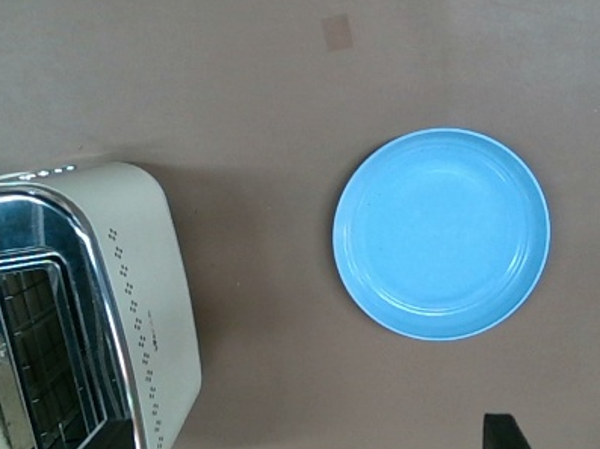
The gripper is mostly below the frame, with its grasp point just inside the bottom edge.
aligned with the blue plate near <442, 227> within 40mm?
no
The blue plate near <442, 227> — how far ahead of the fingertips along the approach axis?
386mm or so.
